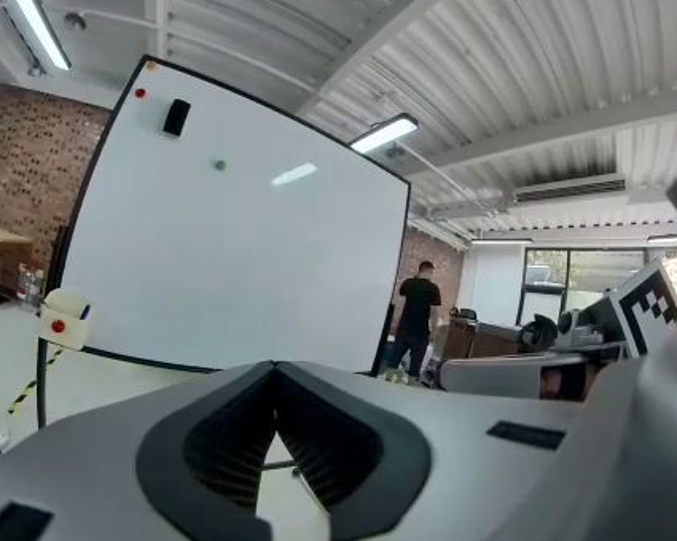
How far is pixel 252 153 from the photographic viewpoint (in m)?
0.67

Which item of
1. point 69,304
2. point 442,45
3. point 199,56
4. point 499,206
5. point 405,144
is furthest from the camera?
point 499,206

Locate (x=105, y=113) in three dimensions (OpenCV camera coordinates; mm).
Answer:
(-2727, -1882, 1647)

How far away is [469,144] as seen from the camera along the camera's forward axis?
255.1cm

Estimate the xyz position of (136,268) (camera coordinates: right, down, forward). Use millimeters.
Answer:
(-539, 8, 504)

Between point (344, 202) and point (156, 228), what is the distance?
0.67 m

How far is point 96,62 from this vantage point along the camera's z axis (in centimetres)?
121.6

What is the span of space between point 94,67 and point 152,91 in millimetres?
3017

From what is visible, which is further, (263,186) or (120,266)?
(263,186)

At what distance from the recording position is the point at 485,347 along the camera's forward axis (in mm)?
2084

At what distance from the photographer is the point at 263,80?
194.8 centimetres

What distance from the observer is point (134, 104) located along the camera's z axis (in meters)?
0.43

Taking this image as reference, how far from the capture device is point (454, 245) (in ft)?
17.73

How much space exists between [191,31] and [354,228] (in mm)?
2273

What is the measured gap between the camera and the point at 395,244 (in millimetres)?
1134

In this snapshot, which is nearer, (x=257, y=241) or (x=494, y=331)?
(x=257, y=241)

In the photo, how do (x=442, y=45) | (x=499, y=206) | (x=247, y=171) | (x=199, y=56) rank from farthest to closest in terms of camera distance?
1. (x=499, y=206)
2. (x=199, y=56)
3. (x=442, y=45)
4. (x=247, y=171)

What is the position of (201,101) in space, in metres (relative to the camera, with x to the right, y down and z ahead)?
(-0.402, -0.526, 0.548)

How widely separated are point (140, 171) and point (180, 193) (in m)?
0.13

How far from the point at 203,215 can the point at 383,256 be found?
76.5cm

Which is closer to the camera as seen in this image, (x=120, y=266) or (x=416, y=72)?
(x=120, y=266)

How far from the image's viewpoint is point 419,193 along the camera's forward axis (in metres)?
4.20

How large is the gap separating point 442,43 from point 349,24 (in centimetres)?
71.1
